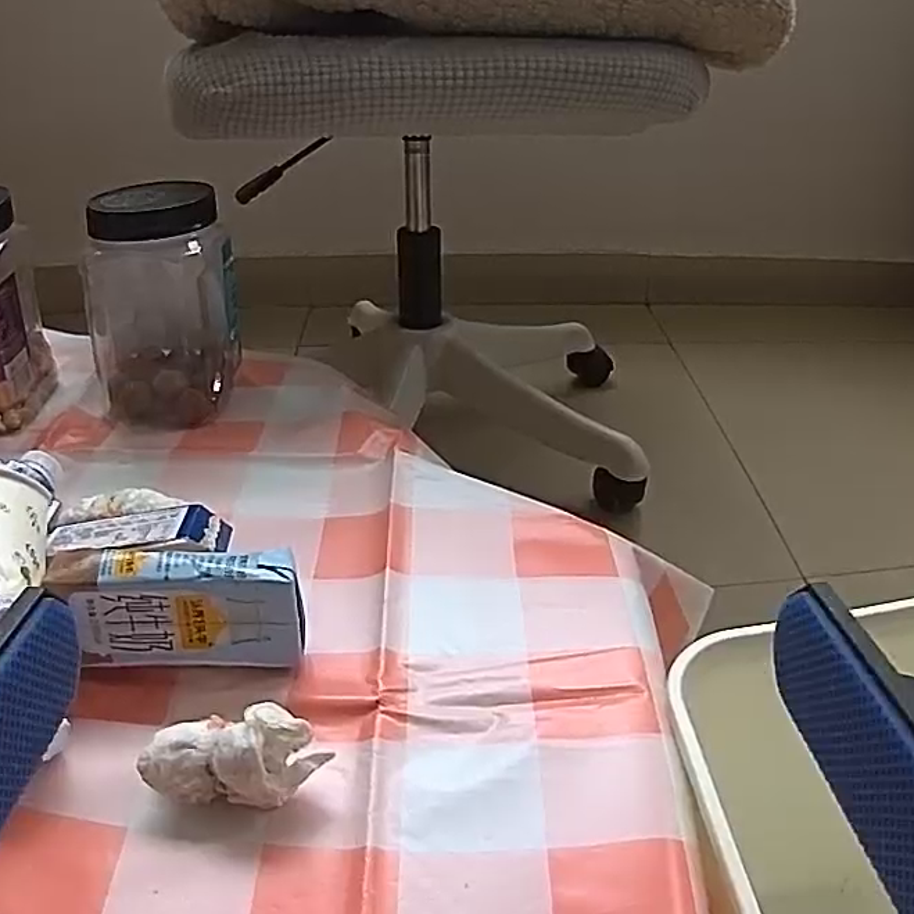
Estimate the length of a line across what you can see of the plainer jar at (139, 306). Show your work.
True span ≈ 10.7 cm
Edges: (87, 311), (237, 299)
Apparent span = √((237 - 87)² + (311 - 299)²) = 150 px
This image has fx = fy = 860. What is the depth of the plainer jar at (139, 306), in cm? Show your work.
Depth = focal length × true span / apparent span = 860 × 10.7 / 150 = 61.3 cm
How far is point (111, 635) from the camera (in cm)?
36.2
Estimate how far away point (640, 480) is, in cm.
90.3
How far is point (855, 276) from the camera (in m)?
1.469
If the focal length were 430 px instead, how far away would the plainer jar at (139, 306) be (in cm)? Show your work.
Depth = focal length × true span / apparent span = 430 × 10.7 / 150 = 30.7 cm
